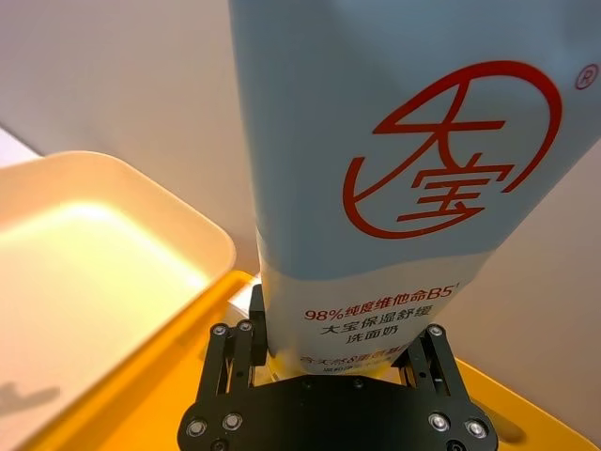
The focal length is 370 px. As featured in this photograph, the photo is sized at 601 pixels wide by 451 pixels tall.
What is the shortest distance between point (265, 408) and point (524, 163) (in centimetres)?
9.6

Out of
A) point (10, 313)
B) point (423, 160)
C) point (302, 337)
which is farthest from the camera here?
point (10, 313)

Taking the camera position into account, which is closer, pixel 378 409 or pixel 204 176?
pixel 378 409

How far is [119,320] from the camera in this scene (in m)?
0.378

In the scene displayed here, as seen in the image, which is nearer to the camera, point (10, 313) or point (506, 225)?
point (506, 225)

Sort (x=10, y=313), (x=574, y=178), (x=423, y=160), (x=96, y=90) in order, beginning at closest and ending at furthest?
(x=423, y=160), (x=574, y=178), (x=10, y=313), (x=96, y=90)

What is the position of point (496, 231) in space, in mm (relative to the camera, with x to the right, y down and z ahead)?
(42, 1, 80)

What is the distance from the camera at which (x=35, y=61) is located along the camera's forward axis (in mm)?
458

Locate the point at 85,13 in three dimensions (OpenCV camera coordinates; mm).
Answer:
(-231, -226, 390)

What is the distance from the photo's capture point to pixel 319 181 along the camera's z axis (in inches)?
2.41

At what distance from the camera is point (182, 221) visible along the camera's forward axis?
441mm

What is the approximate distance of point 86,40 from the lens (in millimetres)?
405

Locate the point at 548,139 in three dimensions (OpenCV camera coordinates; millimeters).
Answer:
(42, -15, 62)

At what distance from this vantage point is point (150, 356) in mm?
289

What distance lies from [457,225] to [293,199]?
0.117 ft

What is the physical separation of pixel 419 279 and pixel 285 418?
2.31 inches

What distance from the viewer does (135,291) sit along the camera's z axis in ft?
1.349

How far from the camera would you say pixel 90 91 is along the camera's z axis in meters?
0.437

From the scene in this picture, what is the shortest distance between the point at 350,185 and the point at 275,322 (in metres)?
0.062

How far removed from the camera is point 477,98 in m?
0.054

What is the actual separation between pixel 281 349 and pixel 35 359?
31.2cm

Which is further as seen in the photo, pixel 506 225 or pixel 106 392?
pixel 106 392

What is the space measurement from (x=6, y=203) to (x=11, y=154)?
0.160m
